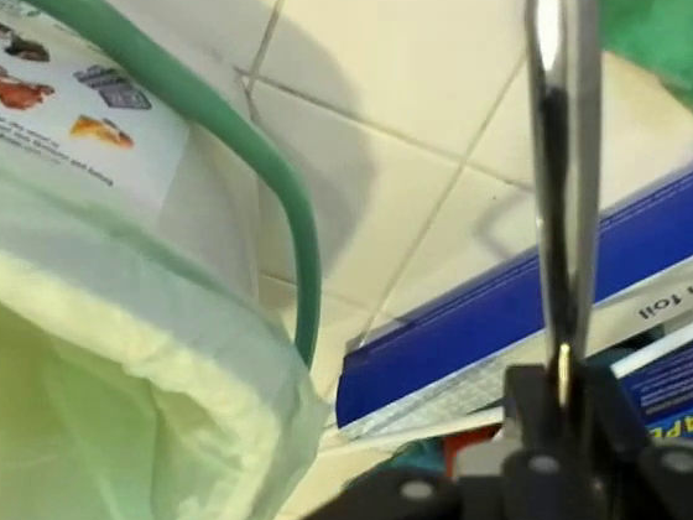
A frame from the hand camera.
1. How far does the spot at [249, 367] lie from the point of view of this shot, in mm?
Looks like 270 millimeters.
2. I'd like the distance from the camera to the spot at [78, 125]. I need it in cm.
Looks like 32.0 centimeters.
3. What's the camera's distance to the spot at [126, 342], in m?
Roughly 0.258 meters.
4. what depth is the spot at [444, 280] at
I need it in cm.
I'd estimate 52.0 centimeters.
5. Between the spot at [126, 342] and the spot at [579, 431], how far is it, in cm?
I'd say 14.7 centimeters.
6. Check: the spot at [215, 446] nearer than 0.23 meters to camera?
No.
